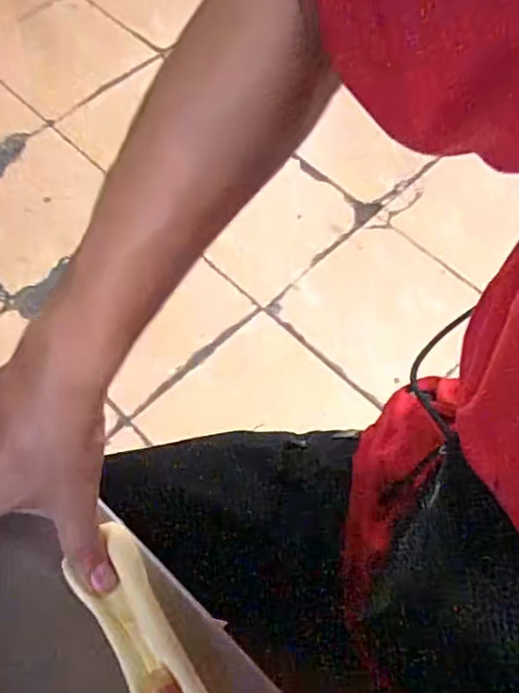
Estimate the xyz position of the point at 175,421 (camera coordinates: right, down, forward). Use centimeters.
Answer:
(-17.7, 16.0, 125.3)

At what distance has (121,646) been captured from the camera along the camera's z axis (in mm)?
295

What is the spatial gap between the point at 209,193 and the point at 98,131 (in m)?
1.514

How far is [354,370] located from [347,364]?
0.022 meters

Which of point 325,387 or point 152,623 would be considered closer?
point 152,623

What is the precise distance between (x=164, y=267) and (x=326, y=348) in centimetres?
111.7

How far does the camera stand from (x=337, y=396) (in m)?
1.299

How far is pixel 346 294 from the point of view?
145.9cm

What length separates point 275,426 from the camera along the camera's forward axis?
1283 millimetres

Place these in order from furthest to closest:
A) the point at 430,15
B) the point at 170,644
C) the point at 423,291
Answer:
the point at 423,291 > the point at 170,644 > the point at 430,15

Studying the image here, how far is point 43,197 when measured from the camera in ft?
4.891

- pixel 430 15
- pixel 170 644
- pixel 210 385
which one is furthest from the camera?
pixel 210 385

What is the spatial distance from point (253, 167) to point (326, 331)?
1.132 metres

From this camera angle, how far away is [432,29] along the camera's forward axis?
25.8cm

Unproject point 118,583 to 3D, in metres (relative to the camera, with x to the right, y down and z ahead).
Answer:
(-0.073, 0.124, 0.305)

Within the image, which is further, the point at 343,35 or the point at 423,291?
the point at 423,291

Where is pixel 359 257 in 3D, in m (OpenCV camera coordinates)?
(0.239, -0.211, 1.485)

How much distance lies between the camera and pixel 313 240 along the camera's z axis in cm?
157.0

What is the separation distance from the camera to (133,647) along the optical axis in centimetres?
29.4

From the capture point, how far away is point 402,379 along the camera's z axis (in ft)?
4.301

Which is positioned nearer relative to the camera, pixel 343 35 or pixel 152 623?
pixel 343 35

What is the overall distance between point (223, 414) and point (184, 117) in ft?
3.407

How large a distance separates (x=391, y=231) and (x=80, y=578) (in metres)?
1.338
